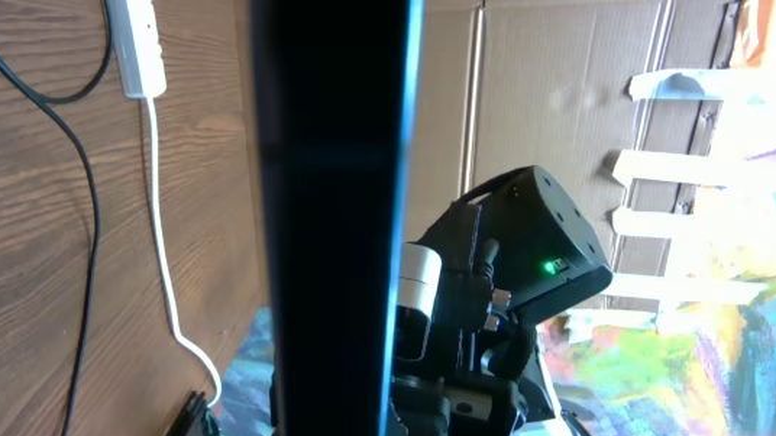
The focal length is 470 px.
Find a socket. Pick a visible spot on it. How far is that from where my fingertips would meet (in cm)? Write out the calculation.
Where the fingertips would meet: pixel (315, 428), depth ~ 9.5 cm
Socket: pixel (139, 63), depth ~ 48.7 cm
Ahead = object depth - fingertip depth = 48.7 - 9.5 = 39.2 cm
Right of the fingertips ~ -18.7 cm
Down from the fingertips ~ -24.0 cm
Distance = sqrt(ahead**2 + right**2 + down**2) = sqrt(39.2**2 + (-18.7)**2 + (-24.0)**2) = 49.6 cm
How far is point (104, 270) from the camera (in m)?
0.469
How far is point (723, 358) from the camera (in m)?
0.997
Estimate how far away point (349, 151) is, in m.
0.043
